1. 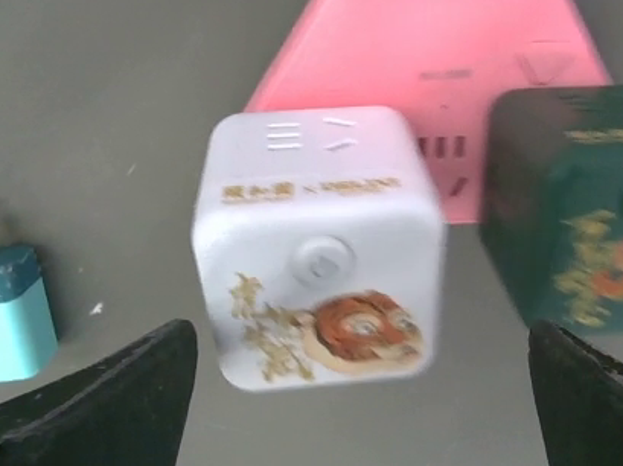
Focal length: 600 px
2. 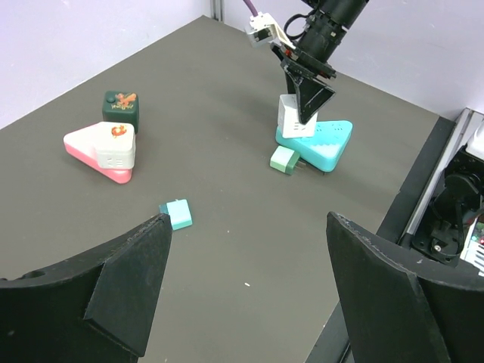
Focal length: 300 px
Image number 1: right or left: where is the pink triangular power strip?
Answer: right
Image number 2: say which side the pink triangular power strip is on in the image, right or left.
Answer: left
